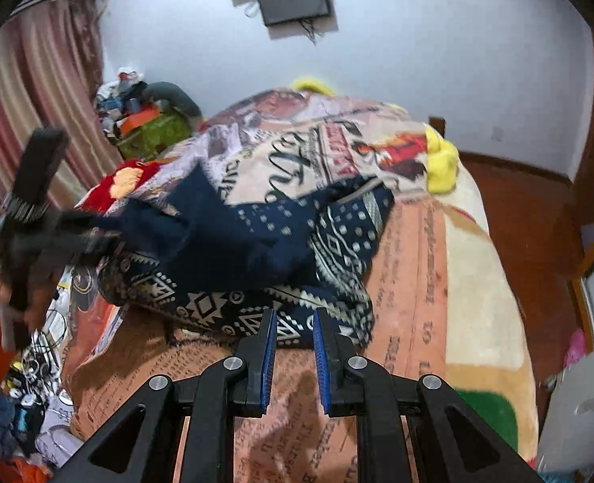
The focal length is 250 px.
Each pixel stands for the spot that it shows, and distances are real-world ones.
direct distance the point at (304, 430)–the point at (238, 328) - 9.5cm
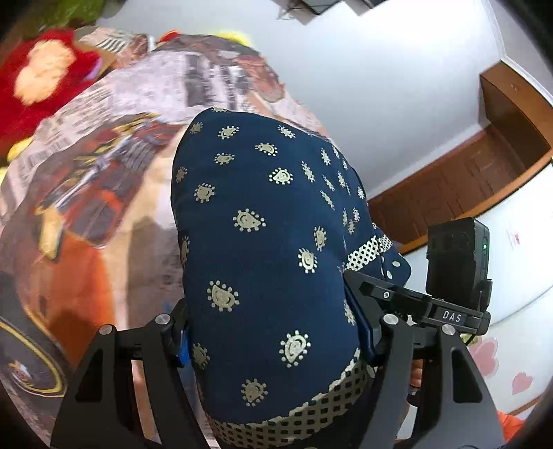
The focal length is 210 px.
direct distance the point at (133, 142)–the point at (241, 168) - 25.3cm
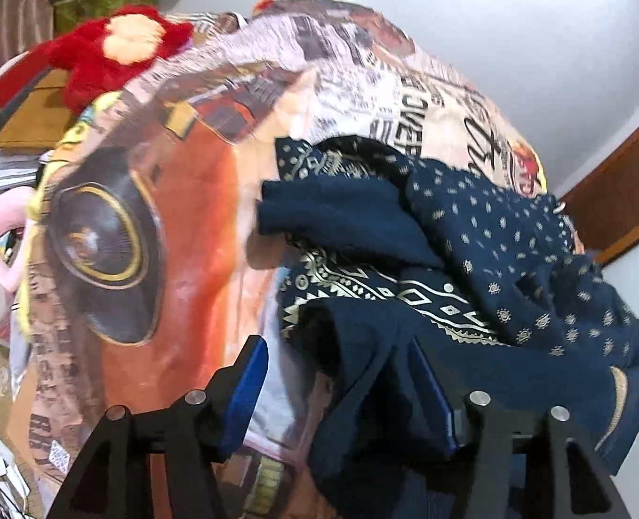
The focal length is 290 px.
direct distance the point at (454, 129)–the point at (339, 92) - 19.0cm
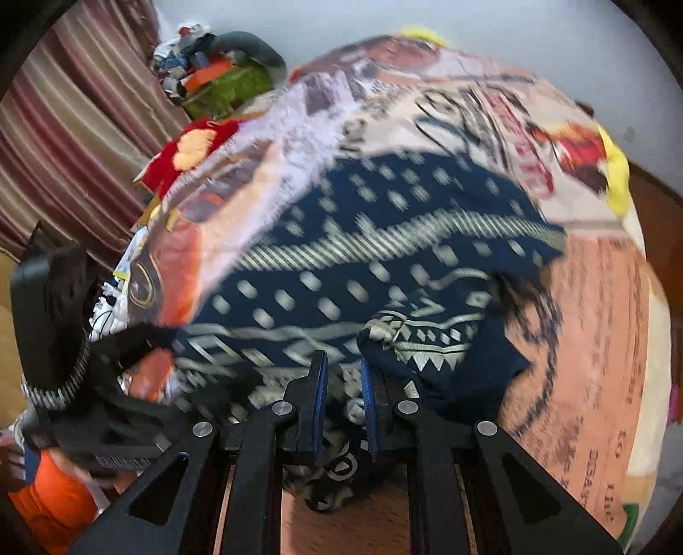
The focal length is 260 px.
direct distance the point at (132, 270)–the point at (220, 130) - 45.2cm
